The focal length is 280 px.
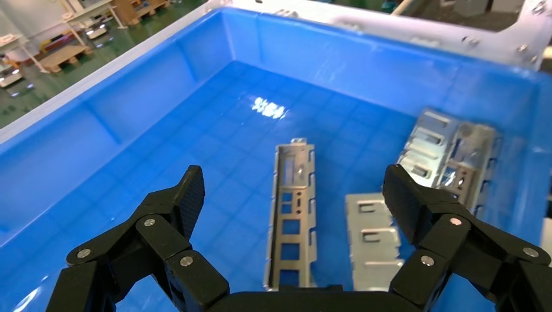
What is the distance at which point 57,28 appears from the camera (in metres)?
3.33

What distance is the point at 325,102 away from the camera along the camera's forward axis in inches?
12.83

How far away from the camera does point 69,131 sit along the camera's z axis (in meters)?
0.26

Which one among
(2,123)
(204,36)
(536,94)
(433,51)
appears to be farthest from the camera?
(2,123)

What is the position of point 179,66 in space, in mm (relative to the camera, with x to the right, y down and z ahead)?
(-116, -111, 336)

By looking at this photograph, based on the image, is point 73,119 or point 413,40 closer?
point 73,119

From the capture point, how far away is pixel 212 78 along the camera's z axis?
38.1 cm

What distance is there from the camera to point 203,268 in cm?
8.2

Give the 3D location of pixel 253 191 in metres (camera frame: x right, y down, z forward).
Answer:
(-0.021, 0.030, 0.261)

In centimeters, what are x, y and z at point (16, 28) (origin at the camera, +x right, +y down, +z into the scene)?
(-280.9, -141.1, 304.2)

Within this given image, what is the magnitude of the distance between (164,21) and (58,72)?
147.2 cm

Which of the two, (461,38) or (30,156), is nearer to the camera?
(30,156)

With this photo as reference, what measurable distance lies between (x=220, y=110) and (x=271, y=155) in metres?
0.10

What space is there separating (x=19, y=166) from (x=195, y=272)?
256 mm

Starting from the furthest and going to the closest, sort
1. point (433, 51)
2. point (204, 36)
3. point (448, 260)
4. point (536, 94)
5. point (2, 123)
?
point (2, 123), point (204, 36), point (433, 51), point (536, 94), point (448, 260)

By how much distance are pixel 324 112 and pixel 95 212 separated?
251mm

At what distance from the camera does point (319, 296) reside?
0.07 meters

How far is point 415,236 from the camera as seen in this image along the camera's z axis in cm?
12.5

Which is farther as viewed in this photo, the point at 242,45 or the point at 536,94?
the point at 242,45

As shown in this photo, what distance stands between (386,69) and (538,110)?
5.04 inches

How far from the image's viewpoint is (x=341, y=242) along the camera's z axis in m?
0.22

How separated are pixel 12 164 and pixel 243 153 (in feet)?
0.65

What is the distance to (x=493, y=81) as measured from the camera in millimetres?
237
